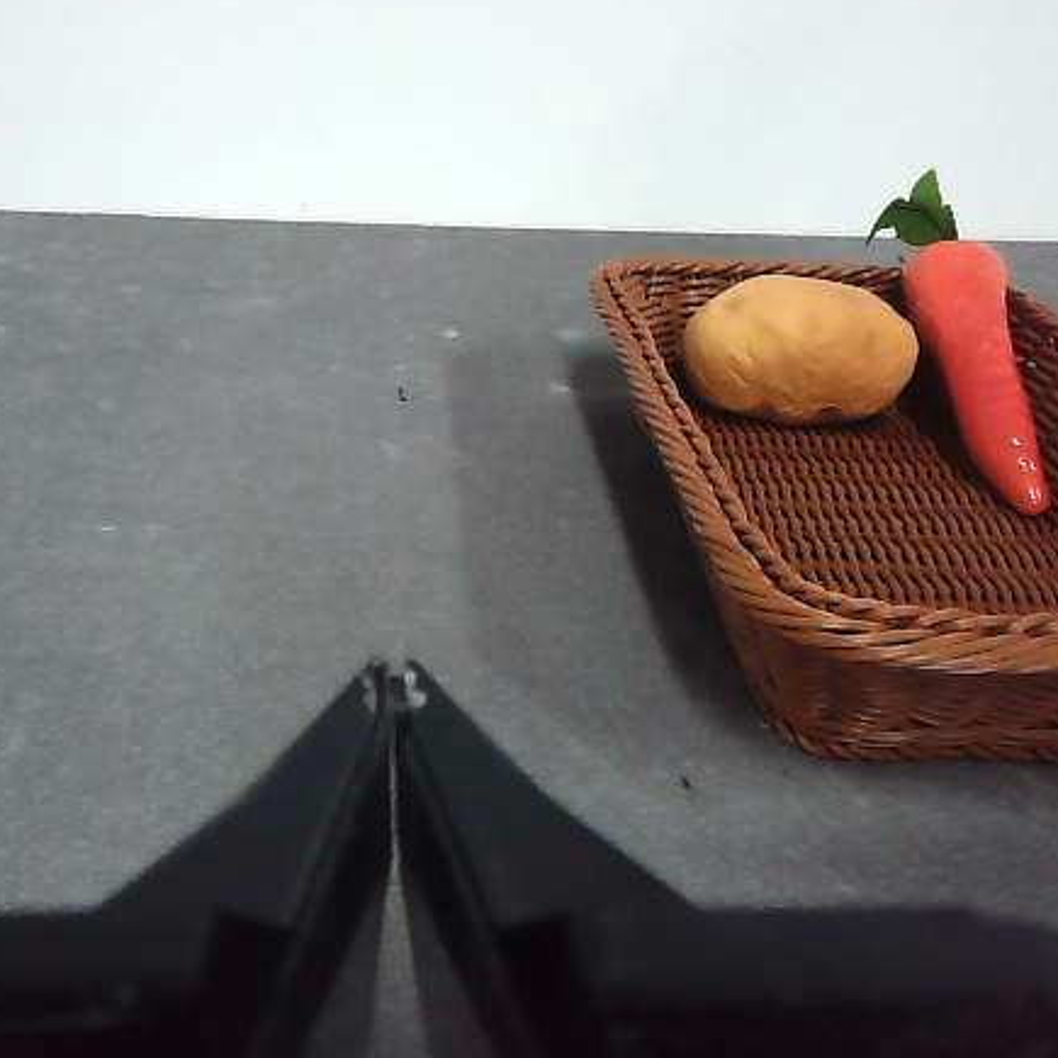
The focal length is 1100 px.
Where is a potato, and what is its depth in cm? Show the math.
Pixel: (794, 351)
Endpoints: (683, 331), (911, 369)
Apparent size = √((911 - 683)² + (369 - 331)²) = 231 px
Real size ≈ 9.2 cm
Distance from the camera = focal length × real size / apparent size = 1100 × 9.2 / 231 = 43.8 cm
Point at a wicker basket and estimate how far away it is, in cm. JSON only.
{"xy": [913, 618], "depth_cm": 26.6}
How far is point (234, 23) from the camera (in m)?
0.70
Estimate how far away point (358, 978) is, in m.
0.11
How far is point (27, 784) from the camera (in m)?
0.29
